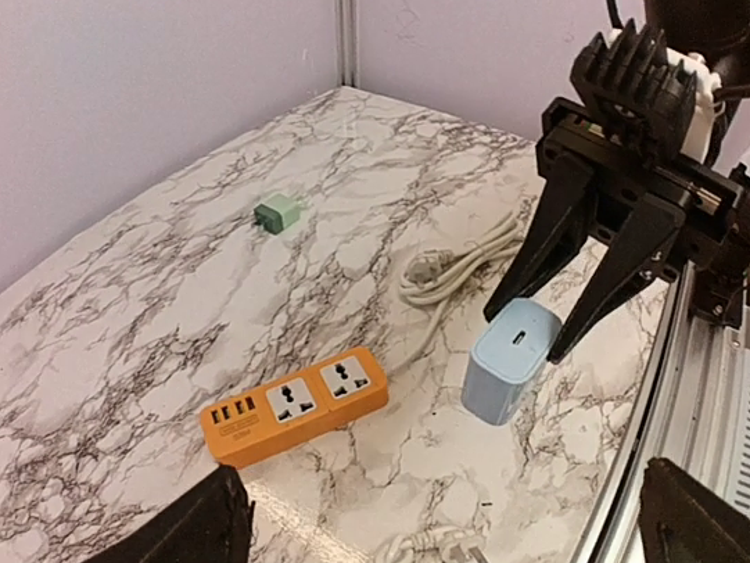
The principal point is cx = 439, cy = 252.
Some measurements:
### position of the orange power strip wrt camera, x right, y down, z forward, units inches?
(-5.6, 5.3, 13.1)

